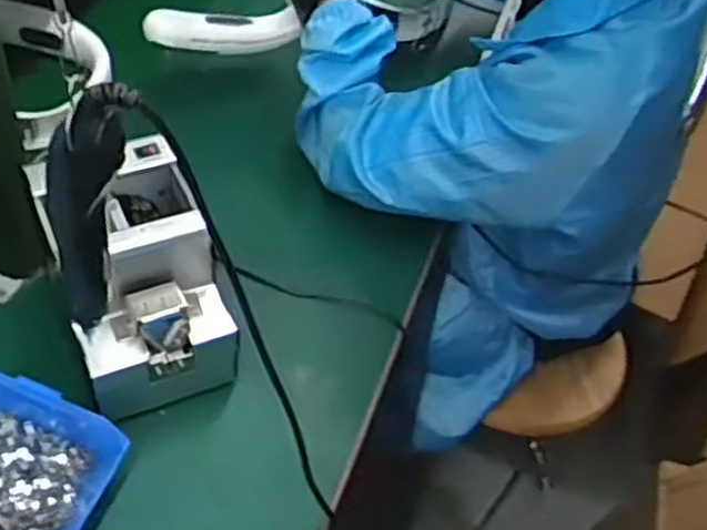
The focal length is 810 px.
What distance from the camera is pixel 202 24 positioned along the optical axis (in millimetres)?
953

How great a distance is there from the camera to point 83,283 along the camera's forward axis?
1.791 feet

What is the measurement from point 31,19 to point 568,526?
1264 millimetres

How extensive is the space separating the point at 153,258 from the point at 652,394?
111.5 centimetres

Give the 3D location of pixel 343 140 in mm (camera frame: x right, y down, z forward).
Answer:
(-11, -128, 843)

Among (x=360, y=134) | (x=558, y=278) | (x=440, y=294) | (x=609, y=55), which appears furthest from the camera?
(x=440, y=294)

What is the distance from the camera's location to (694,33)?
2.650ft

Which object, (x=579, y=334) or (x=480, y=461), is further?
(x=480, y=461)

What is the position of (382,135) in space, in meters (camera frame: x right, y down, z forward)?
(0.028, -0.130, 0.834)

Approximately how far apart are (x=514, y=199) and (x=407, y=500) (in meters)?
0.93

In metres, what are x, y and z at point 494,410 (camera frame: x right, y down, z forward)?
(0.197, 0.206, 1.167)

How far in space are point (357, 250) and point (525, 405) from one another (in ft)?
1.29

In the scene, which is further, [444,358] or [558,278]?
[444,358]

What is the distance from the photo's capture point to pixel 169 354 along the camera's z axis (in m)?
0.65

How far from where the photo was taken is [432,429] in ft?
3.82

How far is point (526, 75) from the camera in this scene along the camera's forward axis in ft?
2.50

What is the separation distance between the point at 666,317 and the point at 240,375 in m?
1.06

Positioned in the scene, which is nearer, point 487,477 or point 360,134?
point 360,134

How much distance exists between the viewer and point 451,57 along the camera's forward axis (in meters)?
1.24

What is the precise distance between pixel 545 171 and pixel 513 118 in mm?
67

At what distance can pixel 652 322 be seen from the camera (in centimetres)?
158.4

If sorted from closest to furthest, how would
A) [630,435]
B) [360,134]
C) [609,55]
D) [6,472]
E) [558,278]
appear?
[6,472] → [609,55] → [360,134] → [558,278] → [630,435]

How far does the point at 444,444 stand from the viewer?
117.6 cm
